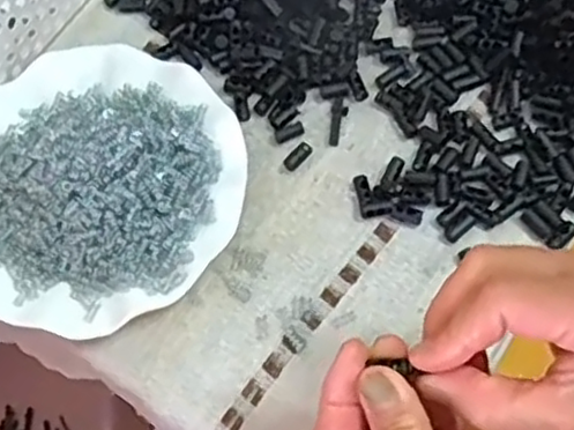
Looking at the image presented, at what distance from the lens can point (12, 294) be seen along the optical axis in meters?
0.42

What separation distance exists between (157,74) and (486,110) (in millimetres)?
208

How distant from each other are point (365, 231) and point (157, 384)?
14.7 centimetres

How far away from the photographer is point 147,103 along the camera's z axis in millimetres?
469

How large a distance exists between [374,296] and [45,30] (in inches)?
11.02

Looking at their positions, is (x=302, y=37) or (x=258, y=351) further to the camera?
(x=302, y=37)

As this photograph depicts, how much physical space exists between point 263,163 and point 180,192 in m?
0.06

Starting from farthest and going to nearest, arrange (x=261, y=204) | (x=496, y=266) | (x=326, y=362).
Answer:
(x=261, y=204), (x=326, y=362), (x=496, y=266)

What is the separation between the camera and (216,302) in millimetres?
433

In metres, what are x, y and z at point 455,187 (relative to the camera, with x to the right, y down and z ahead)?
(0.099, -0.016, 0.454)

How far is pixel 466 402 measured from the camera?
30.4 cm

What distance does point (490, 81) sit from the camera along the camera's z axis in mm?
487

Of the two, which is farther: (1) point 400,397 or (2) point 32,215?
(2) point 32,215

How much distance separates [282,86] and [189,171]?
0.298 ft

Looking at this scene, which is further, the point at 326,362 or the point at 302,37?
the point at 302,37

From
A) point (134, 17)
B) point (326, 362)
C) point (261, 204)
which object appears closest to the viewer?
point (326, 362)

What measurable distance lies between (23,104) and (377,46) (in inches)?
9.05

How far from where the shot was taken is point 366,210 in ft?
1.48

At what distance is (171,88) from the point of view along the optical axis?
475 millimetres

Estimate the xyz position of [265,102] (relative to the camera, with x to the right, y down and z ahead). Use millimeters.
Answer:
(-14, -71, 483)

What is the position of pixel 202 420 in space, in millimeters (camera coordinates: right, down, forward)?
(-45, 109, 405)

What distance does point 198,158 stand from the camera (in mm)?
446

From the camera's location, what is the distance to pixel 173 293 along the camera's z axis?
41.6 cm
